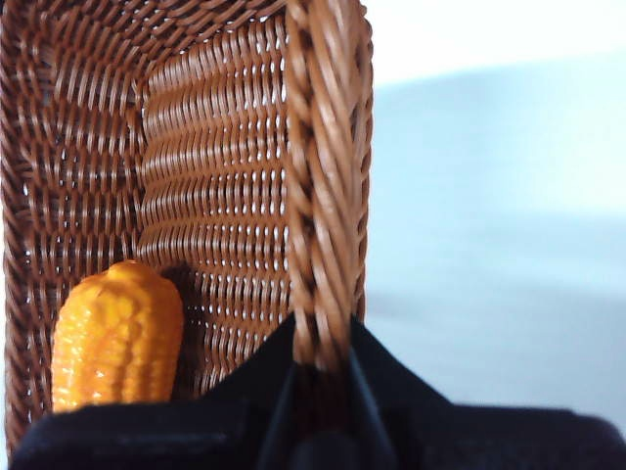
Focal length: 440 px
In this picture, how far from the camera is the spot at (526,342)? 26.0 cm.
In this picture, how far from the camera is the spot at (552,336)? 25.5 cm.
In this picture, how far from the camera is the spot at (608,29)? 30.8 cm.
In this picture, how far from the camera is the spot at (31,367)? 20.8 cm.
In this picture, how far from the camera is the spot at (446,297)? 29.2 cm.
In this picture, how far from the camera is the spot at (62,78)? 21.7 cm.
